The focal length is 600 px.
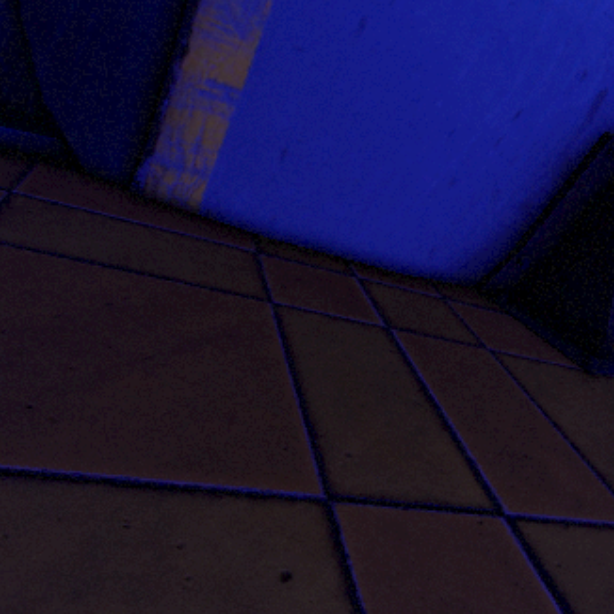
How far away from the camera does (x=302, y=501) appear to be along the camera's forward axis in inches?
50.4

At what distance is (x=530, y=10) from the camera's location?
6.61 feet

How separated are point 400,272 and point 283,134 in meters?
0.92

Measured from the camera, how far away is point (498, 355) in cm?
233

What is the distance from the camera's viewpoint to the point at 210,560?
3.60ft

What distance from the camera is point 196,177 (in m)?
2.48

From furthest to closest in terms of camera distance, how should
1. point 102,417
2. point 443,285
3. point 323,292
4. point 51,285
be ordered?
point 443,285, point 323,292, point 51,285, point 102,417

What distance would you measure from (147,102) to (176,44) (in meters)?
0.30

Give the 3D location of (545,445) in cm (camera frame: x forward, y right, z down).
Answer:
(180, 71, 40)

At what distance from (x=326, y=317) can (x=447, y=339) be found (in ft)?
1.66

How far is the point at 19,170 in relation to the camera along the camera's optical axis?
2.41 metres

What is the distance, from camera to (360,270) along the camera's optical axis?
2.70 metres

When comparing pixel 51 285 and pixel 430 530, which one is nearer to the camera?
pixel 430 530

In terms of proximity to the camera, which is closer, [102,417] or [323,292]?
[102,417]

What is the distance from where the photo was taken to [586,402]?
7.21 feet

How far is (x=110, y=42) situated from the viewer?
2.21 metres

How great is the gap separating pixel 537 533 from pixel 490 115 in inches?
60.2

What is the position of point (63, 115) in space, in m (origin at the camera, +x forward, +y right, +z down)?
(2.47, -0.97, -0.79)

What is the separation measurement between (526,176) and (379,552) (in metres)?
1.84

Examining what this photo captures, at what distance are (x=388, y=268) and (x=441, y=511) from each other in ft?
5.16

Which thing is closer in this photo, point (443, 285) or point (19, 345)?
point (19, 345)

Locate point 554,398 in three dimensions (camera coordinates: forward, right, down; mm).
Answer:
(2133, 889, 313)

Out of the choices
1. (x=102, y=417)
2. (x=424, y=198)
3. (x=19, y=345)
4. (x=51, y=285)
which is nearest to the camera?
(x=102, y=417)
